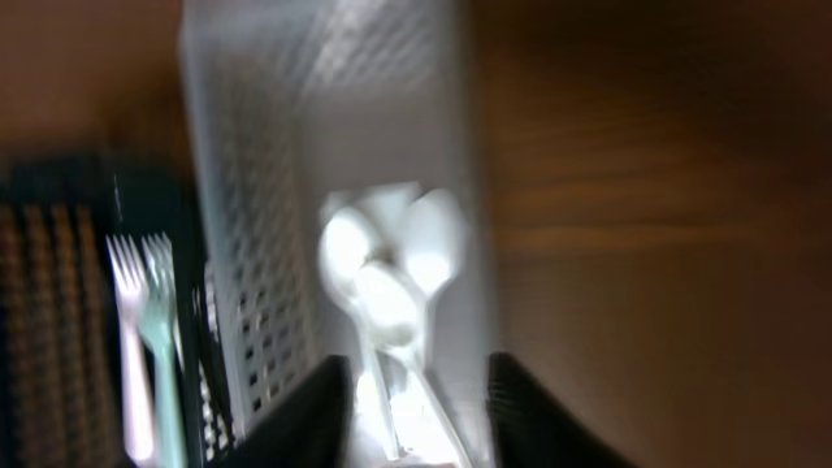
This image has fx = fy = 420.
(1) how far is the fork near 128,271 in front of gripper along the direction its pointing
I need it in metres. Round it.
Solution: 0.20 m
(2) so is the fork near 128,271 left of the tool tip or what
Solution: Yes
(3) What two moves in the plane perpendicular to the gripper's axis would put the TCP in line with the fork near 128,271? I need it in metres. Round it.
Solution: Left: 0.21 m; down: 0.08 m
